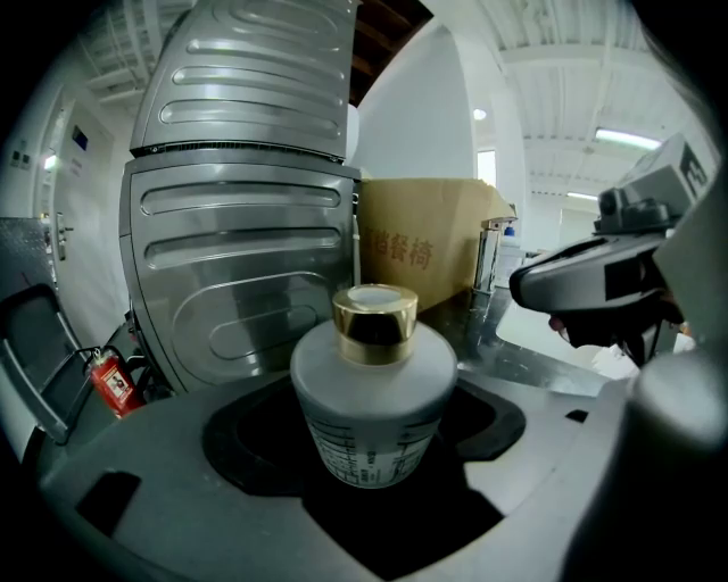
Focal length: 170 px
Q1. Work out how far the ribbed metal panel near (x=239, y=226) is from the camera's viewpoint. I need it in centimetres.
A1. Roughly 26.6 cm from the viewpoint.

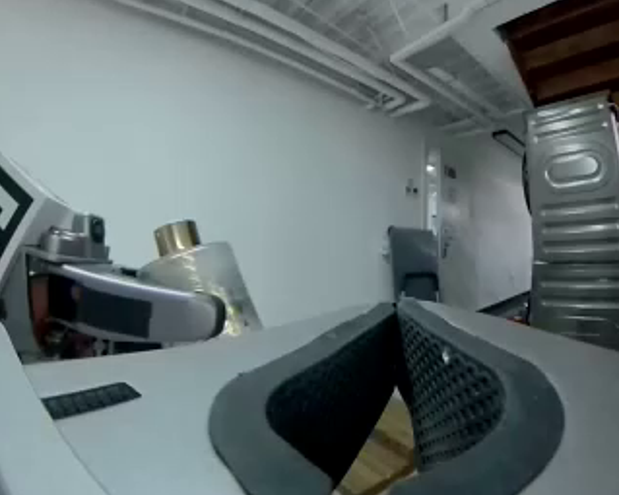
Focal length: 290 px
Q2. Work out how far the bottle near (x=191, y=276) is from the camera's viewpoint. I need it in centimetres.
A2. Roughly 19.8 cm from the viewpoint.

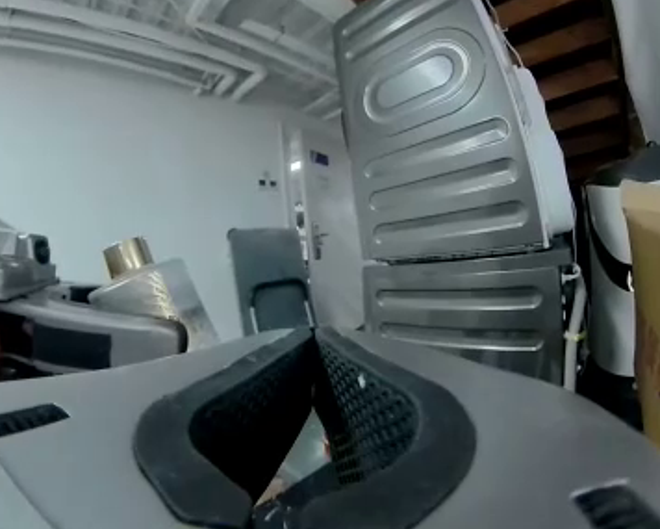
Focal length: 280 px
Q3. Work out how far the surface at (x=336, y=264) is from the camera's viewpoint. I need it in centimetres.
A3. Roughly 263.6 cm from the viewpoint.

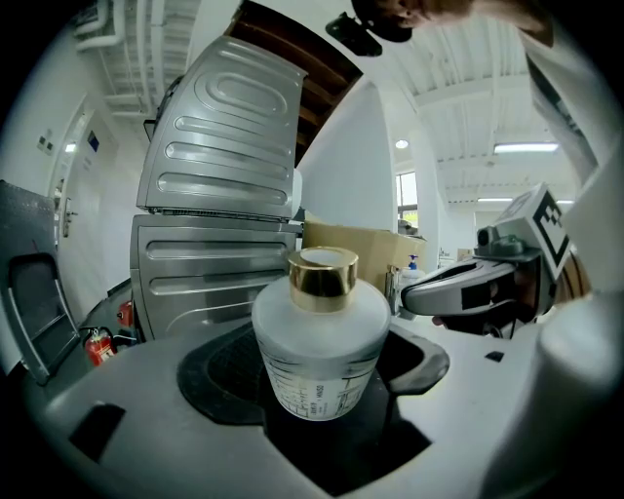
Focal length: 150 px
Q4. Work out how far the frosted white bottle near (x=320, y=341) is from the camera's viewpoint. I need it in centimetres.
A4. Roughly 5.6 cm from the viewpoint.

